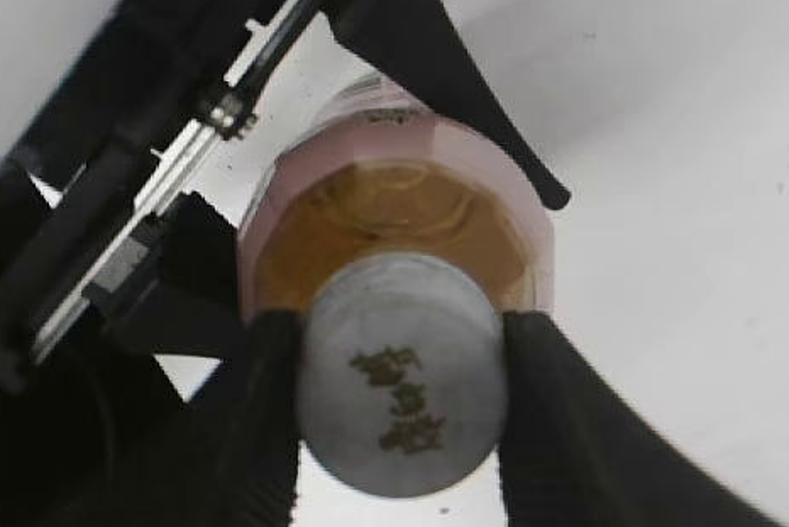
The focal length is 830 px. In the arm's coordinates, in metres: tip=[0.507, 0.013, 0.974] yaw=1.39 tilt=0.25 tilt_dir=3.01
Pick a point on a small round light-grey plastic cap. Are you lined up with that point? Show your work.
Small round light-grey plastic cap: at (400, 399)
Going straight down, the gripper lands at: (404, 378)
Gap right in the image ≈ 0.000 m
Gap up in the image ≈ 0.002 m
Image right, in the arm's axes = (cos(yaw), sin(yaw)) = (cos(1.39), sin(1.39)) = (0.180, 0.984)
Image up, in the arm's axes = (-sin(yaw), cos(yaw)) = (-0.984, 0.180)
Move = gap right * image right + gap up * image up = 0.000 * (0.180, 0.984) + 0.002 * (-0.984, 0.180) = (-0.002, 0.000) m
Goal = tip + move = (0.507, 0.013) + (-0.002, 0.000) = (0.505, 0.013) m
Length of the move = sqrt((-0.002)^2 + 0.000^2) = 0.002 m
Lined up (within 0.02 m)? 0.002 < 0.02, so yes
